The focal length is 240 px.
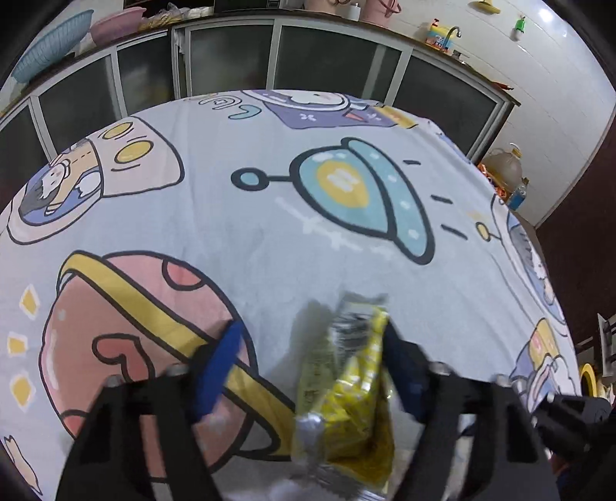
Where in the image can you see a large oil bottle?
(504,165)

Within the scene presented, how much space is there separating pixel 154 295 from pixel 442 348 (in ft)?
0.61

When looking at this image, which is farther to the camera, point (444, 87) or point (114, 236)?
point (444, 87)

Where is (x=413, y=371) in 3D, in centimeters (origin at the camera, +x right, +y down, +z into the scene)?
(3.8, 3.9, 7.3)

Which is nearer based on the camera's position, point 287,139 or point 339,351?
point 339,351

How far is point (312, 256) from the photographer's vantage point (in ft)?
0.50

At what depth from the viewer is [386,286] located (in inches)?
5.92

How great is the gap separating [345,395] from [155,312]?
0.355 feet

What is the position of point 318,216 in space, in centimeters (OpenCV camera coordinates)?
(0.8, -3.4, 17.1)

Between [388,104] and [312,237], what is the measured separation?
40.21 inches

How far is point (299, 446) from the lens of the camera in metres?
0.07

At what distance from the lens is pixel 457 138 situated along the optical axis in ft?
2.74

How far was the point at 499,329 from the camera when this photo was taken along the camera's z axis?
0.483 ft

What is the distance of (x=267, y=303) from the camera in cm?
13.0

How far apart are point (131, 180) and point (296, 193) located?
0.498 ft

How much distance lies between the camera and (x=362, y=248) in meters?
0.16

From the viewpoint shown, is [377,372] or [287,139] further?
[287,139]

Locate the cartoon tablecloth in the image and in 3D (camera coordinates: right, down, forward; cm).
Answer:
(308, 231), at (0.0, -2.2, 16.2)

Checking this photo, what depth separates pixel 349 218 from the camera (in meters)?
0.18
